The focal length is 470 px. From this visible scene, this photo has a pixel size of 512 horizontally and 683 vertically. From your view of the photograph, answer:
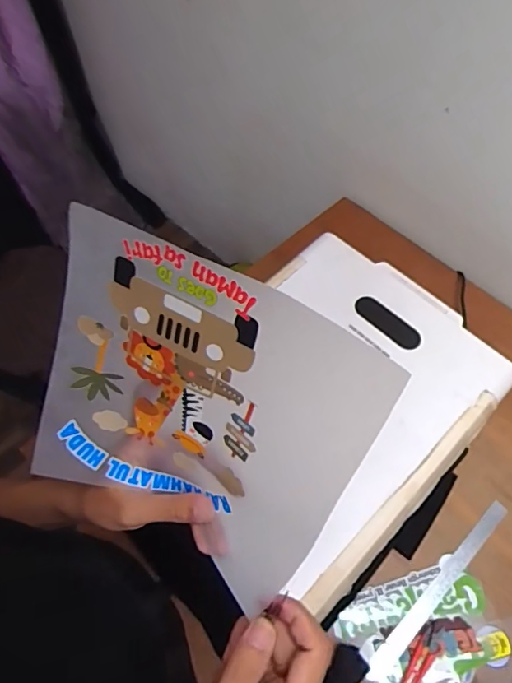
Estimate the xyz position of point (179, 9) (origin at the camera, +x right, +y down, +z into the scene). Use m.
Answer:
(-0.193, -0.831, 1.179)

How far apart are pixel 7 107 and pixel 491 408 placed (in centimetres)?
174.6

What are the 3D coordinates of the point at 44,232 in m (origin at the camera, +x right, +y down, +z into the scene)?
(-0.818, -0.421, 1.819)

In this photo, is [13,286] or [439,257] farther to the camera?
[13,286]

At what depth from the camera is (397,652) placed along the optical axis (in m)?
0.703

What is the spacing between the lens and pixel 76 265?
292mm

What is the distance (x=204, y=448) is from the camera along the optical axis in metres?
0.318

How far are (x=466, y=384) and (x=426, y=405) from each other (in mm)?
71

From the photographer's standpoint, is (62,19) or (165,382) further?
(62,19)

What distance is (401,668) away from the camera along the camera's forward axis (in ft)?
2.271

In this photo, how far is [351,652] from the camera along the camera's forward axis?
0.697m

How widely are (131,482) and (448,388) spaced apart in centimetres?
52.5

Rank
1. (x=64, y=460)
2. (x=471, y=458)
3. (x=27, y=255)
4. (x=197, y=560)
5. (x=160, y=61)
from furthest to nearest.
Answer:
(x=160, y=61)
(x=27, y=255)
(x=471, y=458)
(x=197, y=560)
(x=64, y=460)

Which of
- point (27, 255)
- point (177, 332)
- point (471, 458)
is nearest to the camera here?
point (177, 332)

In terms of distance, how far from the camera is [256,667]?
0.863 feet

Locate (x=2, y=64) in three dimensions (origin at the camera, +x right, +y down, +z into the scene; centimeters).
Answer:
(-80.8, -88.4, 150.4)

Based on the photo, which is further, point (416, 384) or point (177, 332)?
point (416, 384)

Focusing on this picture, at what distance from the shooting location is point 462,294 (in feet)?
3.381

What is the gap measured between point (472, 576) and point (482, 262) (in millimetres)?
617

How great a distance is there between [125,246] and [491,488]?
2.625ft

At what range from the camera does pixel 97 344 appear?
31.3cm

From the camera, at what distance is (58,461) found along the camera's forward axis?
331 millimetres

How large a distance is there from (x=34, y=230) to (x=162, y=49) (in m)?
0.870
